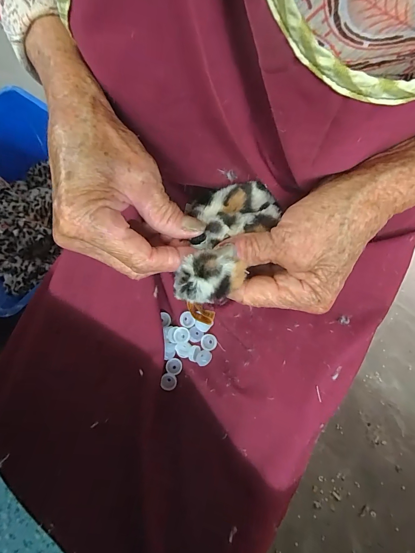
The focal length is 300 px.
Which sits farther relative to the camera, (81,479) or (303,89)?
(81,479)

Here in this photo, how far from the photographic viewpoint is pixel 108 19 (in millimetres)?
156

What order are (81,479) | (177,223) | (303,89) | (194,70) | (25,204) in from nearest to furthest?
(303,89) → (194,70) → (177,223) → (81,479) → (25,204)

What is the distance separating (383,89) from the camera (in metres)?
0.10

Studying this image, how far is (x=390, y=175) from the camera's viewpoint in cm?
17.3

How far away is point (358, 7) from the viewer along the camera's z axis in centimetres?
12.1

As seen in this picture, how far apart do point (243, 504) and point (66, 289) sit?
0.803 feet

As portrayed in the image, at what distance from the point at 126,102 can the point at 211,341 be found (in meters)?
0.22

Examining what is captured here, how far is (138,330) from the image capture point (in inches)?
11.76

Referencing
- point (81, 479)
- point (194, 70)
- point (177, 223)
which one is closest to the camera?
point (194, 70)

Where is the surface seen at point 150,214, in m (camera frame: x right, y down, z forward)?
(-0.036, -0.039, 0.193)

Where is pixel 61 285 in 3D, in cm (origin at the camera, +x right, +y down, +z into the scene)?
(-14.4, 0.9, 29.8)

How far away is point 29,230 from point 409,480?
1245 millimetres

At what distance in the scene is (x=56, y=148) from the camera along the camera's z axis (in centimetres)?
17.2

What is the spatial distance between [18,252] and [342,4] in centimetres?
103.9

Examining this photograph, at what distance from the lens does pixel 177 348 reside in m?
0.32

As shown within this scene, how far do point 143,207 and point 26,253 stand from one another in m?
0.91

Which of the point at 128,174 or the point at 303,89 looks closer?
the point at 303,89

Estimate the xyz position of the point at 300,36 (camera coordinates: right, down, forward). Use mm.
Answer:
(32, -82, 104)

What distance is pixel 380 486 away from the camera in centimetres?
75.1

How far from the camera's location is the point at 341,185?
17.5 centimetres

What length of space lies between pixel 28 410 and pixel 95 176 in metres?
0.23
